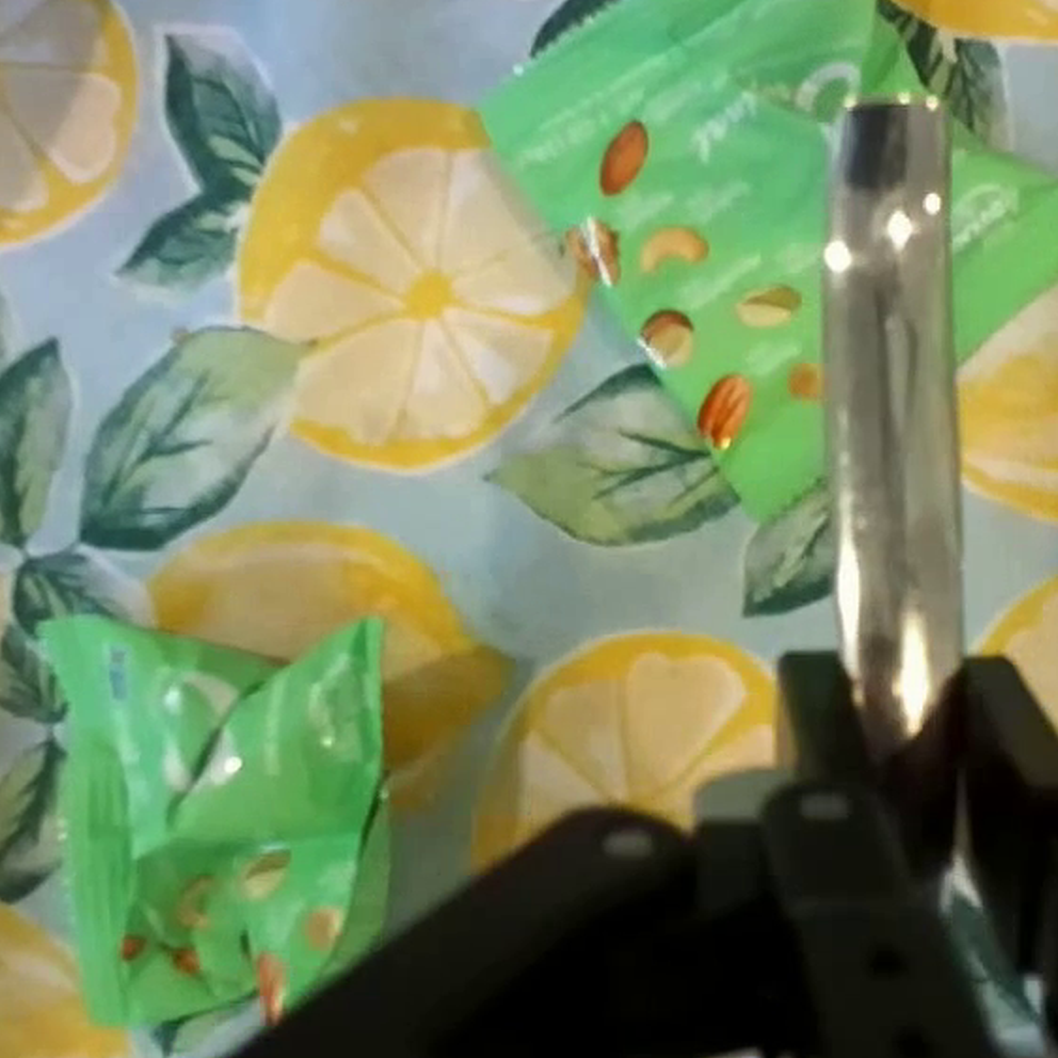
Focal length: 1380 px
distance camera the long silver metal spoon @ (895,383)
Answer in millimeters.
~159 mm.

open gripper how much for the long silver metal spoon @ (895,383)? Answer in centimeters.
~1.5 cm.

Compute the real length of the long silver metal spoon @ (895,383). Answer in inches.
~3.2 in.

